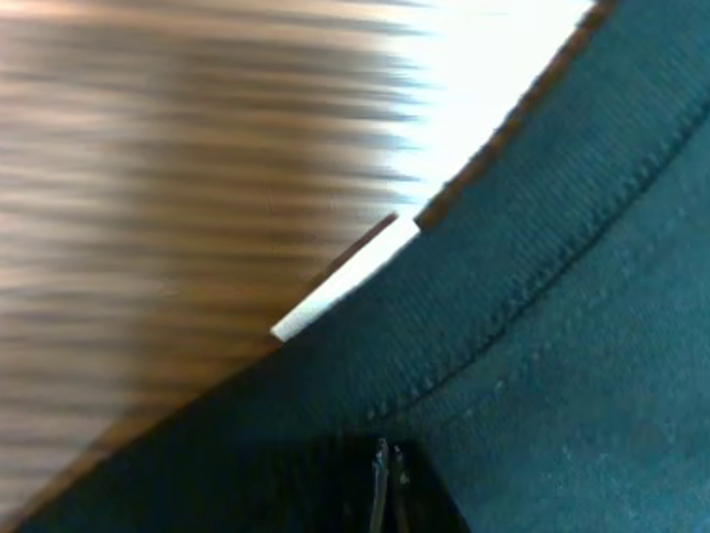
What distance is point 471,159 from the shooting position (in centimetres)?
9.1

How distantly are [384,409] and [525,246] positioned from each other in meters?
0.032

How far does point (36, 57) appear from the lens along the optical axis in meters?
0.087

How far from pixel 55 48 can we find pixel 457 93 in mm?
57

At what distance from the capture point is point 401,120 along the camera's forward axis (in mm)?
90

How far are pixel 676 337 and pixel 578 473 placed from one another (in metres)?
0.027

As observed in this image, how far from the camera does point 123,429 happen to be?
98 mm

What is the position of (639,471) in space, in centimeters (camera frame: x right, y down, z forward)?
(4.7, 3.4, 9.9)

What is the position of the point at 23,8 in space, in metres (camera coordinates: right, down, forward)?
(-0.046, -0.036, 0.086)

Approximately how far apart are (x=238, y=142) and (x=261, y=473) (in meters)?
0.050

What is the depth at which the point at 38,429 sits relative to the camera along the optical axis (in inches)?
3.83

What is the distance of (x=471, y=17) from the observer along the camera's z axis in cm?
8.7

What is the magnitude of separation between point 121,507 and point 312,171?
60mm

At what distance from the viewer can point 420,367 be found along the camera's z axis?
3.63 inches

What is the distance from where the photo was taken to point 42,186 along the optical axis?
9.1cm

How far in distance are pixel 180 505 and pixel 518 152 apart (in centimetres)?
7.5

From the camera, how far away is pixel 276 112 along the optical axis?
3.52 inches

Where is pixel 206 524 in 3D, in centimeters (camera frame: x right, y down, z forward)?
(-2.3, 4.0, 9.8)
